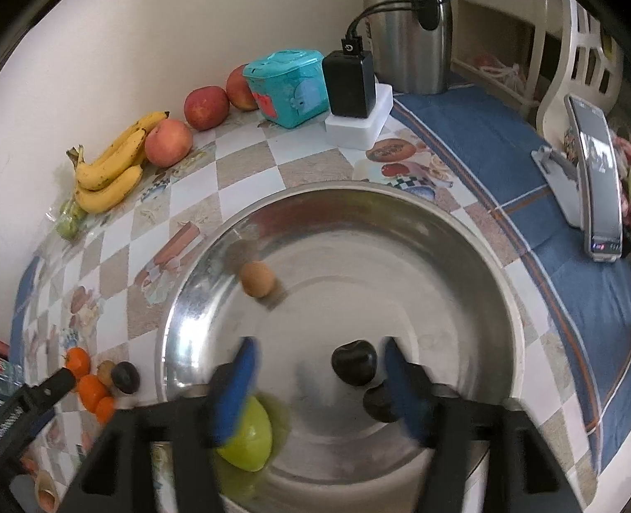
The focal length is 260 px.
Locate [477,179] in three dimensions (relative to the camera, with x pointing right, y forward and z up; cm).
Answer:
(15.4, 19.9, 7.7)

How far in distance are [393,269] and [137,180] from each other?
14.58 inches

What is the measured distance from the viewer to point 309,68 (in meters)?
0.22

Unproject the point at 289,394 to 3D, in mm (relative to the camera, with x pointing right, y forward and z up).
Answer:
(-17, 147, -89)

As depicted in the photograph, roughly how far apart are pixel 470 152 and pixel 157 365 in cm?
34.1

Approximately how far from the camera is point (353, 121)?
0.738 feet

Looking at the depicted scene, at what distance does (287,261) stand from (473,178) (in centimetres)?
18.9

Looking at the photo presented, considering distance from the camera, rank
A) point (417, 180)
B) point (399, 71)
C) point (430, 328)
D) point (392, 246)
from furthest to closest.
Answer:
point (399, 71)
point (417, 180)
point (392, 246)
point (430, 328)

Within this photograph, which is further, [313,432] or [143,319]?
[143,319]

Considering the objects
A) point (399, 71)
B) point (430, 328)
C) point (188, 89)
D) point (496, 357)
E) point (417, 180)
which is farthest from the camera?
point (188, 89)

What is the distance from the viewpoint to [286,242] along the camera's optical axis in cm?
19.4

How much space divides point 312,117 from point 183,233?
0.676 ft

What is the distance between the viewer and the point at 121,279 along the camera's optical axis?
227mm

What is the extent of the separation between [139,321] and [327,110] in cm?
32.9

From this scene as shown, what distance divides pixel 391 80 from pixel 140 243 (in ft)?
1.30

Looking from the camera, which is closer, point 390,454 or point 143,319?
point 390,454

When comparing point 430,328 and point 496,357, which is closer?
point 496,357

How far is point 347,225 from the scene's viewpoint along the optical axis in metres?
0.19

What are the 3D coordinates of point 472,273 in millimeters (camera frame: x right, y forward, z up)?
(99, 139, -9)

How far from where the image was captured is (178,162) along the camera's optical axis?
1.009ft

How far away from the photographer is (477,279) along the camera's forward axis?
13.5 cm

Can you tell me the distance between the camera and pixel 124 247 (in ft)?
0.82

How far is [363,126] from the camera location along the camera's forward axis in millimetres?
220
